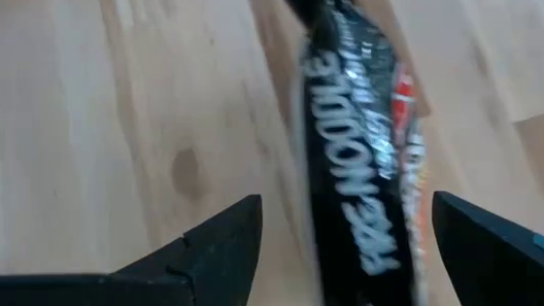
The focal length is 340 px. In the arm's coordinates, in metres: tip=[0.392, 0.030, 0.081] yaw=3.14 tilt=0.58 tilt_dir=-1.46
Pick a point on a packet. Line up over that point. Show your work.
Packet: at (359, 148)
Going straight down, the gripper lands at: (351, 206)
Offset right in the picture ≈ 0.001 m
Offset up in the picture ≈ 0.014 m
Picture right, in the arm's axes = (cos(yaw), sin(yaw)) = (cos(3.14), sin(3.14)) = (-1.000, 0.002)
Picture up, in the arm's axes = (-sin(yaw), cos(yaw)) = (-0.002, -1.000)
Move = offset right × picture right + offset up × picture up = 0.001 × (-1.000, 0.002) + 0.014 × (-0.002, -1.000) = (-0.001, -0.014) m
New position = tip + move = (0.392, 0.030) + (-0.001, -0.014) = (0.391, 0.016) m
Distance to move = √((-0.001)² + (-0.014)²) = 0.014 m
Lined up before the move (within 0.02 m)? 0.014 < 0.02, so yes
